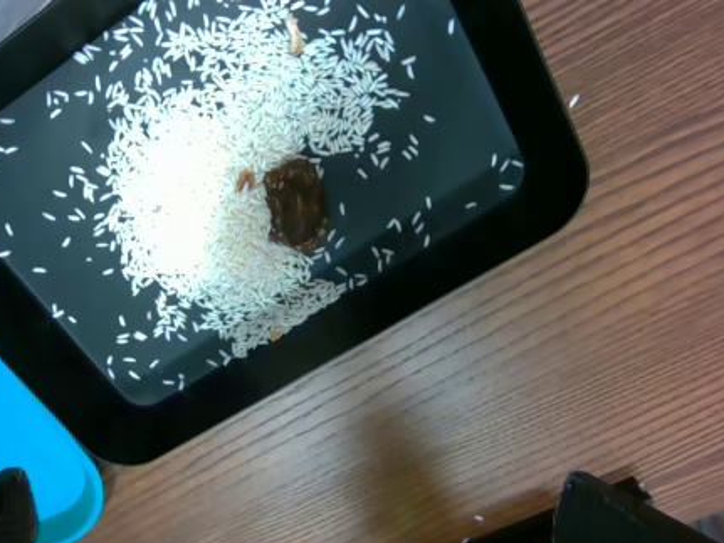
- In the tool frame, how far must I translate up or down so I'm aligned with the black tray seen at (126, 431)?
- 118 millimeters down
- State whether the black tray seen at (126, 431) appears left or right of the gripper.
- left
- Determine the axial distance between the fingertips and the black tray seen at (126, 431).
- ~169 millimeters
